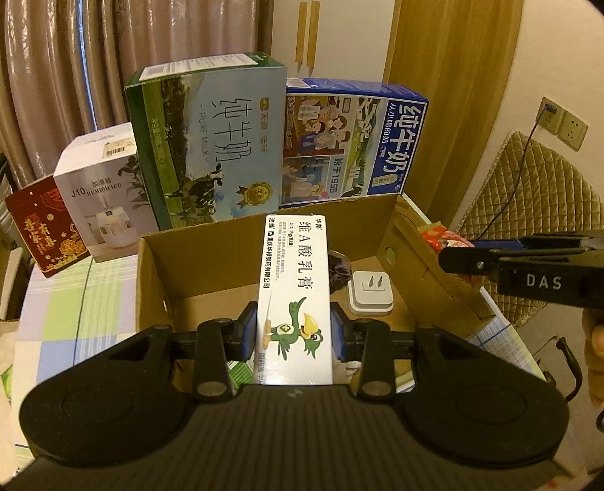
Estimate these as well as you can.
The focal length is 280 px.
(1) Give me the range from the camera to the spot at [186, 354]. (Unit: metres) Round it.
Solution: 0.09 m
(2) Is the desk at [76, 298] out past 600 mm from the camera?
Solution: no
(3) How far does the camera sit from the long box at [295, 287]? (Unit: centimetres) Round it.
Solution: 15 cm
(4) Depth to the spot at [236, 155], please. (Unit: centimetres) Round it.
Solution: 38 cm
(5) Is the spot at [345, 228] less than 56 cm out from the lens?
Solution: yes
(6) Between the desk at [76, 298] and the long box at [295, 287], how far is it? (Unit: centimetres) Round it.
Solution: 41 cm
